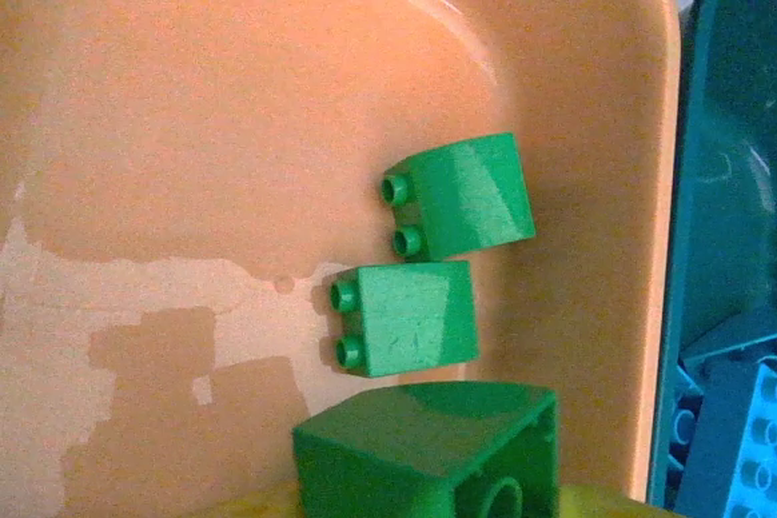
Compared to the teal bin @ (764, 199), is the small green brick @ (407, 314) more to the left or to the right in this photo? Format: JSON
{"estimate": "left"}
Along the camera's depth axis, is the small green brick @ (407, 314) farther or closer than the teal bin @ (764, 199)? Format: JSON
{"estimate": "closer"}
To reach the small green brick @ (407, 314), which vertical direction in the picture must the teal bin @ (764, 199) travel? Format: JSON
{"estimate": "down"}
